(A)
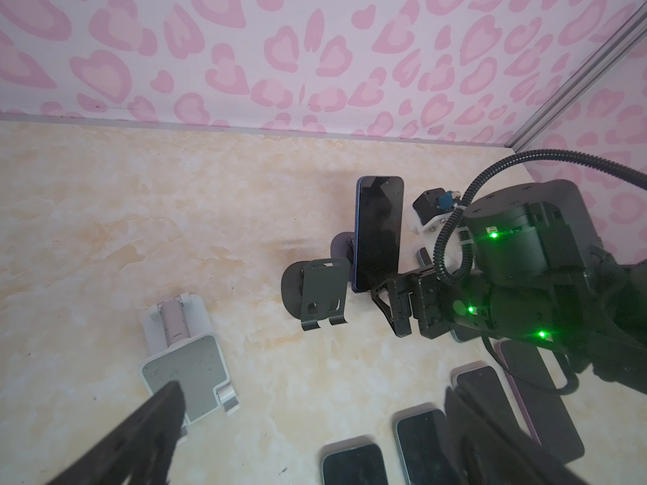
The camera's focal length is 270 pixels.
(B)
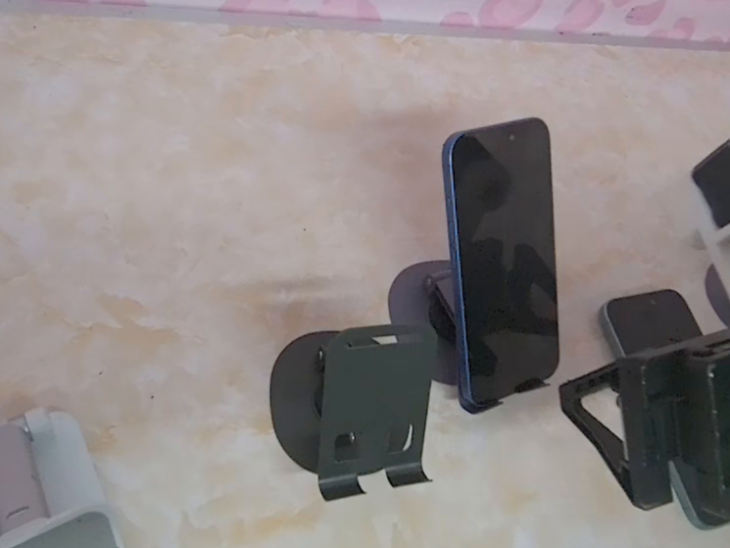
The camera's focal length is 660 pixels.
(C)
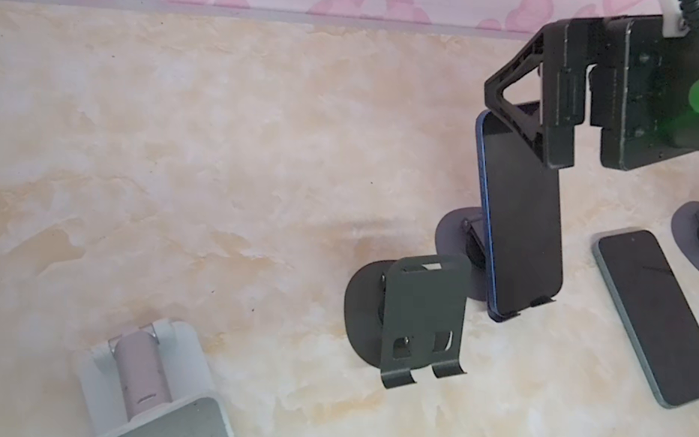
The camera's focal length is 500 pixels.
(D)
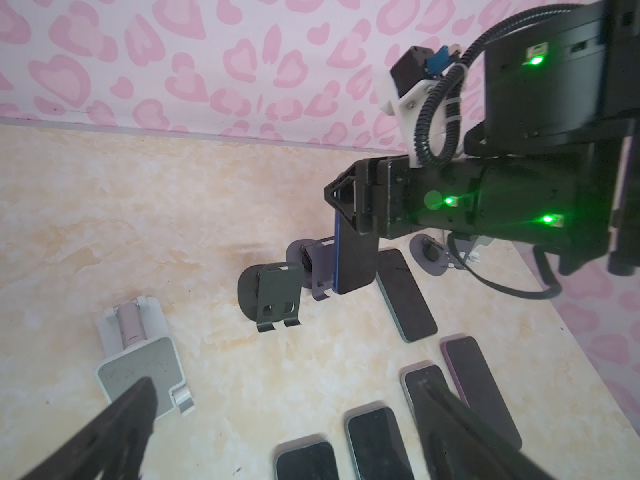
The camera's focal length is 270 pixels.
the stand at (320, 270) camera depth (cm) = 39
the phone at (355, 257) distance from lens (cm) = 35
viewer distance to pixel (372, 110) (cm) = 60
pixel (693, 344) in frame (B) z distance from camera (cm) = 30
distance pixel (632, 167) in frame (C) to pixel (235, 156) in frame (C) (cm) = 31
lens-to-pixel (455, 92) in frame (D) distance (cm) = 23
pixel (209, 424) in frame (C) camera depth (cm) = 26
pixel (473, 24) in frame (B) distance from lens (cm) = 61
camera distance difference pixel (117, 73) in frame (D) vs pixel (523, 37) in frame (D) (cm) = 23
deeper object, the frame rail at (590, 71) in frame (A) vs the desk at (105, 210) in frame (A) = frame rail
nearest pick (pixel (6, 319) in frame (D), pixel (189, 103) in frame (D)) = pixel (6, 319) in frame (D)
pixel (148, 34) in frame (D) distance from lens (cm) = 35
